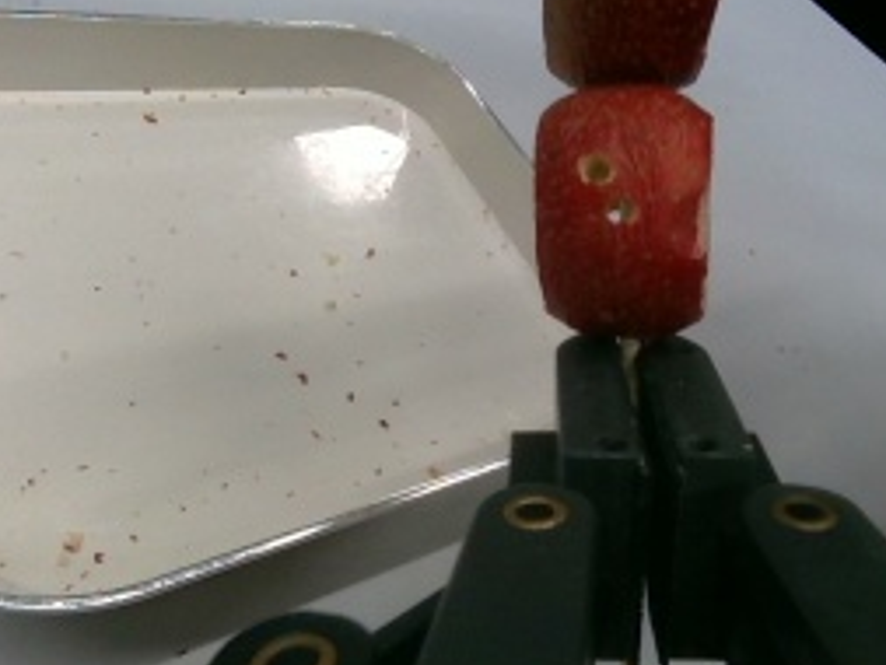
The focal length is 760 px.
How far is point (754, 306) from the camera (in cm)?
24.3
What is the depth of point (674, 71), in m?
0.09
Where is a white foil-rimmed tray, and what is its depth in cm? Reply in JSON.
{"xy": [194, 334], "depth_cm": 15.9}
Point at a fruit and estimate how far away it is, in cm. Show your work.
Pixel: (621, 131)
Edge pixels: (625, 85), (625, 334)
Size in the image = 334 − 85 = 249 px
Actual size ≈ 2.9 cm
Distance = focal length × actual size / size in the image = 760 × 2.9 / 249 = 8.9 cm
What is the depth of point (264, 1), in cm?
25.4
